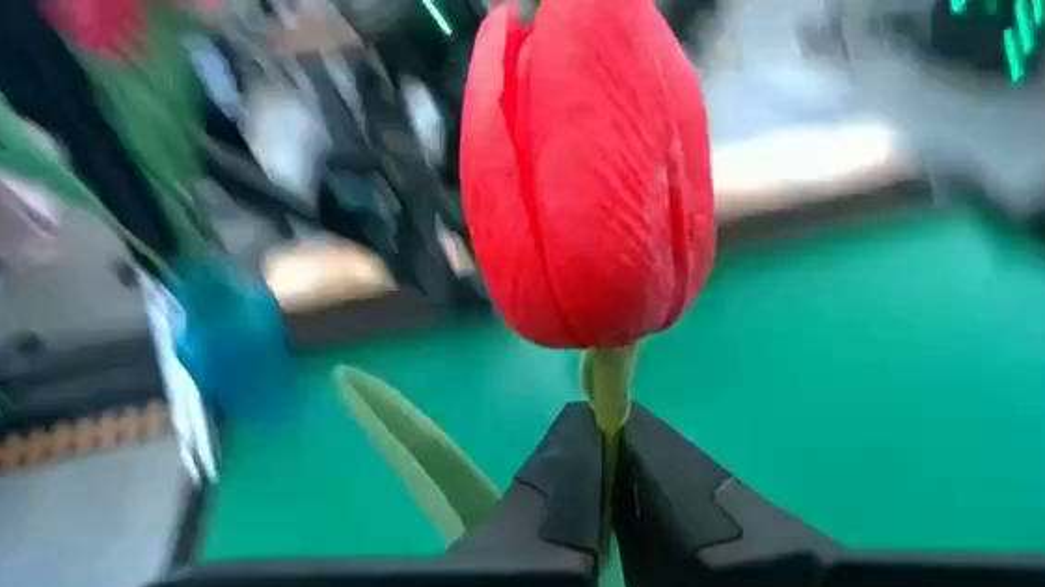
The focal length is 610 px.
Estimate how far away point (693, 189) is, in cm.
8.5
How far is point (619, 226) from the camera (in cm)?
7.8
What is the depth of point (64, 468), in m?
0.45
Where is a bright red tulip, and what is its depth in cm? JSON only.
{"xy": [580, 177], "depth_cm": 7.8}
